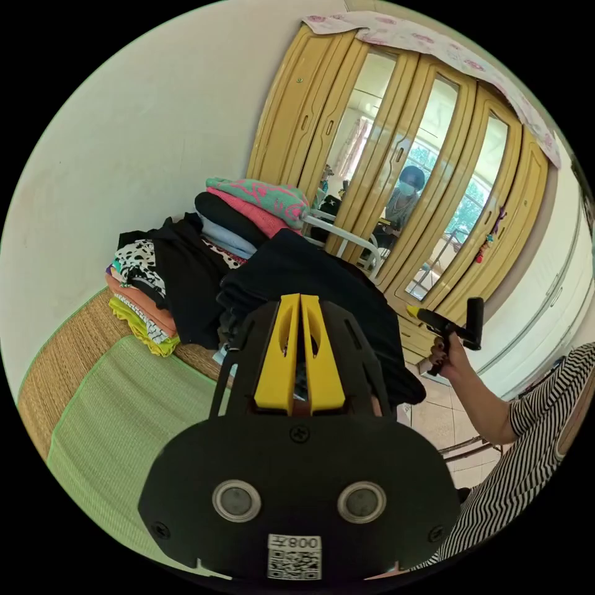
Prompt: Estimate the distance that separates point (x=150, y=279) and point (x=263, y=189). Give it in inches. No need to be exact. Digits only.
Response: 23

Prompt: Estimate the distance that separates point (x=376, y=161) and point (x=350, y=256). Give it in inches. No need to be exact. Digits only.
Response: 26

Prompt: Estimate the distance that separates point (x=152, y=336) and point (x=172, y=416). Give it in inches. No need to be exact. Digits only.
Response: 10

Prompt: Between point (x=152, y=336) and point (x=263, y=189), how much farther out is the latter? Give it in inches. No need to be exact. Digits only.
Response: 10

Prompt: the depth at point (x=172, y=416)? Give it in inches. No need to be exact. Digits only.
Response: 14

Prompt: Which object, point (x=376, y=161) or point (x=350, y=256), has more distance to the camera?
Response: point (x=350, y=256)

